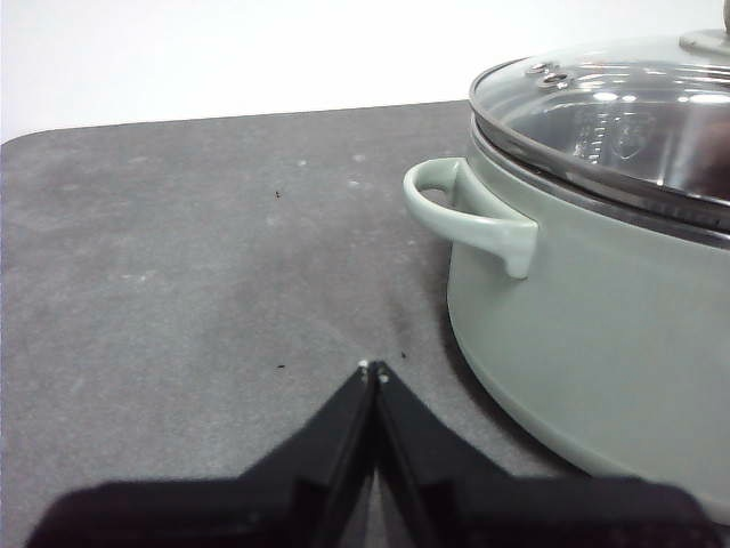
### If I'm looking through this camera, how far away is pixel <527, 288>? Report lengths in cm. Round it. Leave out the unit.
21

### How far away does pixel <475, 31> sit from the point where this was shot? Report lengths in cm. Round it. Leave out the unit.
71

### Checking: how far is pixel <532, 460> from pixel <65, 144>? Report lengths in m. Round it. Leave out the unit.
0.65

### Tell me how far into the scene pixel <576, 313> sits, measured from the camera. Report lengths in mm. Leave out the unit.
193

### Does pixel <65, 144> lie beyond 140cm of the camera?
no

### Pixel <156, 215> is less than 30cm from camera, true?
no

